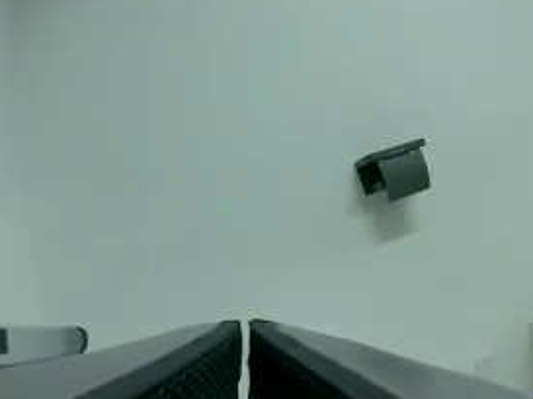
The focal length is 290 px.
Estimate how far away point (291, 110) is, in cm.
83.9
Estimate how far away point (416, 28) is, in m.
0.867
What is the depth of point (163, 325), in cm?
75.5
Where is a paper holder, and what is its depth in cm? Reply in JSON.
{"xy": [395, 169], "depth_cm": 69.0}
